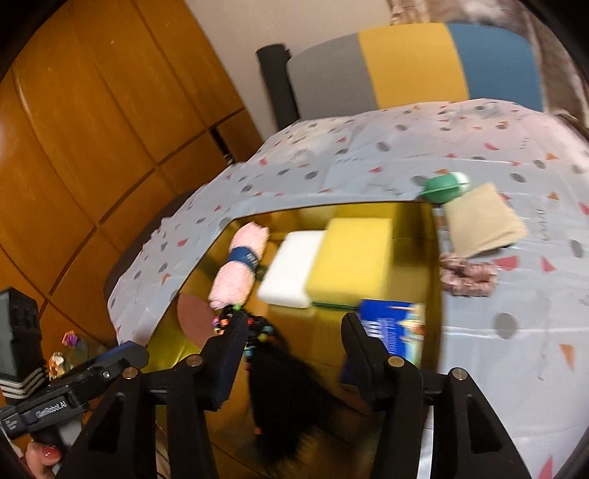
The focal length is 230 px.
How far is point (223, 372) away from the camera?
74 mm

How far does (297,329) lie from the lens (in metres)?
0.220

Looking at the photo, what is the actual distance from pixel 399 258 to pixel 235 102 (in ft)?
4.844

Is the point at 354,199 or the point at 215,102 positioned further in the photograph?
the point at 215,102

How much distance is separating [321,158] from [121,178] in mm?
835

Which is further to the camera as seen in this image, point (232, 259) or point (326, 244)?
point (232, 259)

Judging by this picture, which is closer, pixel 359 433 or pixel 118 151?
pixel 359 433

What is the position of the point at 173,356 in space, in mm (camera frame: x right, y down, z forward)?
(-152, 126, 240)

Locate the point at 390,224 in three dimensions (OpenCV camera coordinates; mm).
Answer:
(102, -34, 222)

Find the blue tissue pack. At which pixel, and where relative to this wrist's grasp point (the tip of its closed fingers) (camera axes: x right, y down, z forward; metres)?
[394, 328], offset (0.073, 0.016, 0.020)

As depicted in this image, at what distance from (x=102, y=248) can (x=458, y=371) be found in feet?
3.440

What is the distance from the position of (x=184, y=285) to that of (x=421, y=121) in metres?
0.704

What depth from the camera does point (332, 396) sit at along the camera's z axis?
0.159 metres

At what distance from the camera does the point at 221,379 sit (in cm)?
7.1

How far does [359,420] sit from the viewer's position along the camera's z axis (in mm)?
136

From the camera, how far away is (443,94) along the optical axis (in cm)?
53.3

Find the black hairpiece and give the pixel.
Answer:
[284, 398]

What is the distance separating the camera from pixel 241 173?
615 mm

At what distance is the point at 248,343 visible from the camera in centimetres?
18.9
